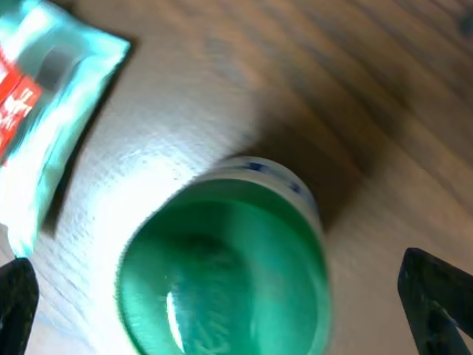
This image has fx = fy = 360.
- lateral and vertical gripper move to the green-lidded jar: 4 millimetres right, 2 millimetres down
